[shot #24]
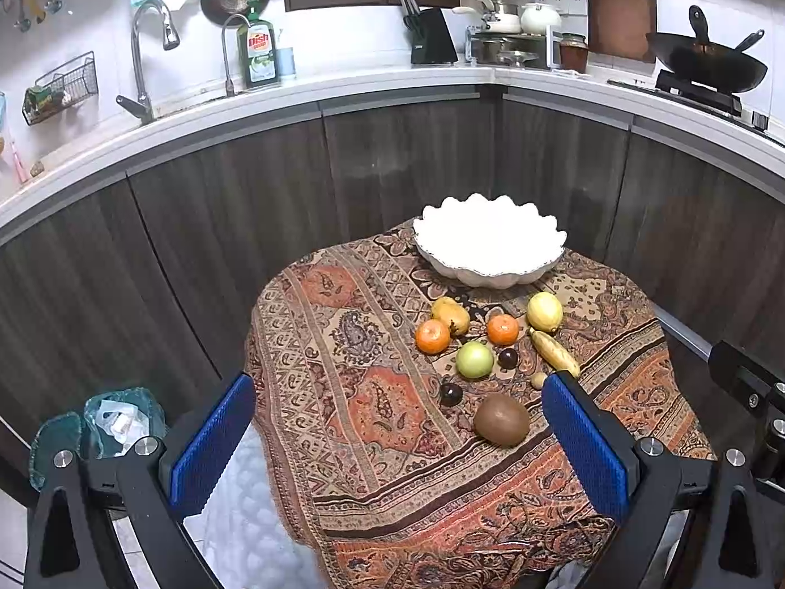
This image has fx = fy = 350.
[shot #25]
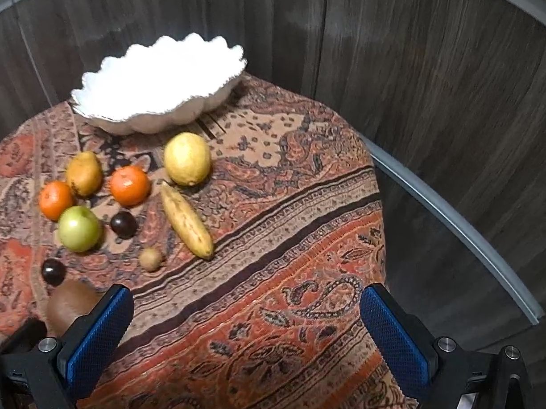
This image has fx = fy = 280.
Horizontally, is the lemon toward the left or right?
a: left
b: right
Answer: a: left
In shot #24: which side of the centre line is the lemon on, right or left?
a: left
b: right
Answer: b: right
